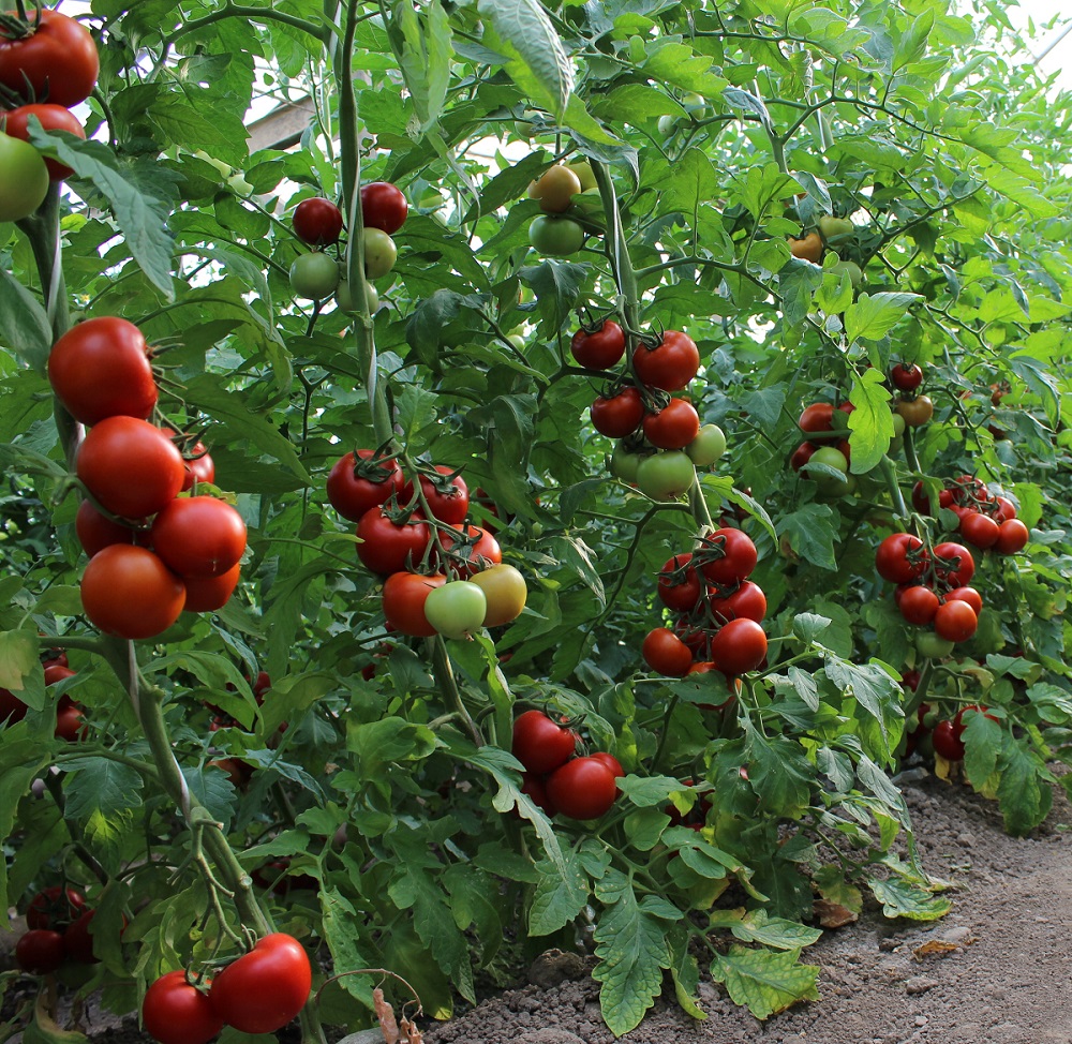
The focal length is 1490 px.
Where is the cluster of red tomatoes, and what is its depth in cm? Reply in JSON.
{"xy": [138, 491], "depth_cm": 93.2}
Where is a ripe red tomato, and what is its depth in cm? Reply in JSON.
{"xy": [103, 371], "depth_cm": 94.3}
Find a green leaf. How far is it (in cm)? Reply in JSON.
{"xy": [630, 952], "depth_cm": 129.4}
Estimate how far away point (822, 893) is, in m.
1.549
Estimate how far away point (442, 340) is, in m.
1.435
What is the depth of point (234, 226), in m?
1.405
